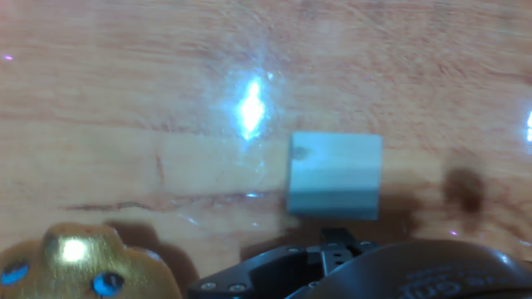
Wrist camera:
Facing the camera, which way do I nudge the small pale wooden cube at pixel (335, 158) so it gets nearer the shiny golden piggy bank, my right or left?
Right.
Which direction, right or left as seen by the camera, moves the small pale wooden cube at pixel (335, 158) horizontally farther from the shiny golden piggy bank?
Right.
